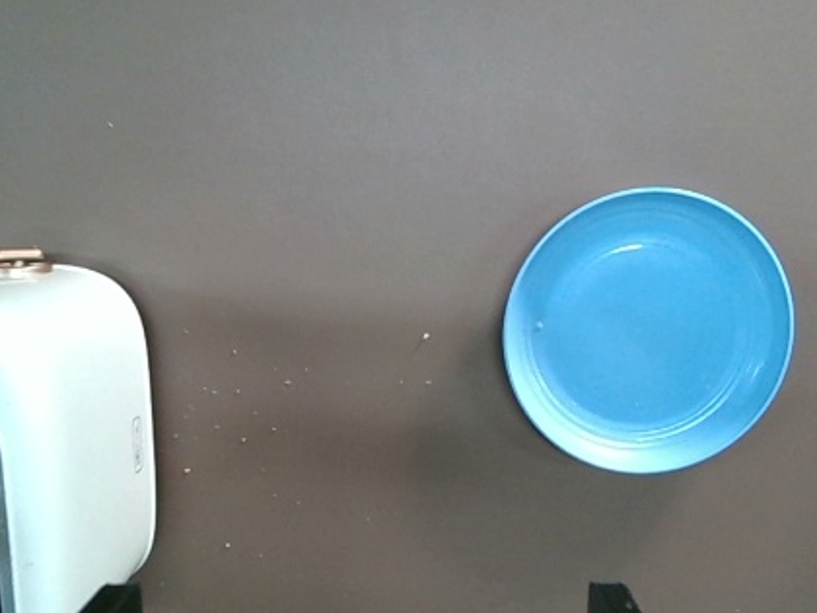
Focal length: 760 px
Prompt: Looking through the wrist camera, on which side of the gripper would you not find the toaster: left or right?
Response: right

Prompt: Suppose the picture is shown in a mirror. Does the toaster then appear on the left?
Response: no

